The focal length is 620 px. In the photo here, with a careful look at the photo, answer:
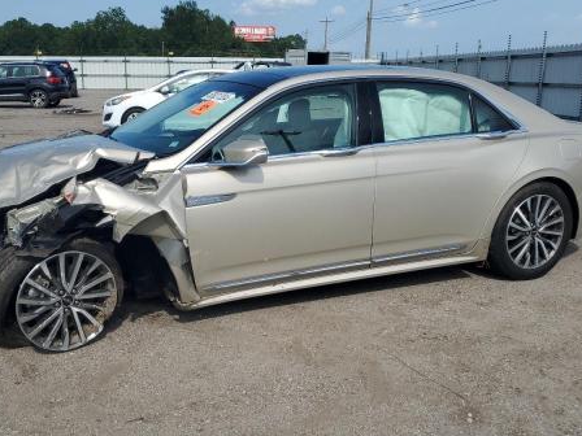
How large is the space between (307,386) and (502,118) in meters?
2.71

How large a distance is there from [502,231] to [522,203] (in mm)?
272

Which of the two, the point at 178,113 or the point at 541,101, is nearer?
the point at 178,113

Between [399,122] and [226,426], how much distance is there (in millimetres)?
2502

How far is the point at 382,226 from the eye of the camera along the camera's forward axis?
4332mm

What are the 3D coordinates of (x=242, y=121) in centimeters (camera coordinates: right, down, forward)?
(-32, -63, 400)

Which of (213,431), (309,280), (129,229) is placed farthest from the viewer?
(309,280)

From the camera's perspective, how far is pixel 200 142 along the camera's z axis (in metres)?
3.89

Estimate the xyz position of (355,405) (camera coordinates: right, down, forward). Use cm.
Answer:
(33, 97, 326)

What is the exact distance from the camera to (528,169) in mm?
4786

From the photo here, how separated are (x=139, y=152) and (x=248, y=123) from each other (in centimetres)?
73

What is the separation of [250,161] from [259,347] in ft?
3.76

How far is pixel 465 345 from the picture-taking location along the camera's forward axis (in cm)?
397

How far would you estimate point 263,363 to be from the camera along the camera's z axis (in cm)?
364

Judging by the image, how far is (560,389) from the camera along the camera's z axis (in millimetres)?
3488

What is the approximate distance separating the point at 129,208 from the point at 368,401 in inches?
67.4

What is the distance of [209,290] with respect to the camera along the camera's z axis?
12.8 feet

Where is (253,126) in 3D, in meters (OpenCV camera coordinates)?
(-0.25, -0.60, 4.04)

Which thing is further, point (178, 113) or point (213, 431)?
point (178, 113)

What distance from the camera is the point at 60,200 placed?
3678 millimetres

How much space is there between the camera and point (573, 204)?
5.10 meters

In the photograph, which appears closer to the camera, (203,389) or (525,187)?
(203,389)

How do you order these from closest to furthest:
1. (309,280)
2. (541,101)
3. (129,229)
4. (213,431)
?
(213,431)
(129,229)
(309,280)
(541,101)
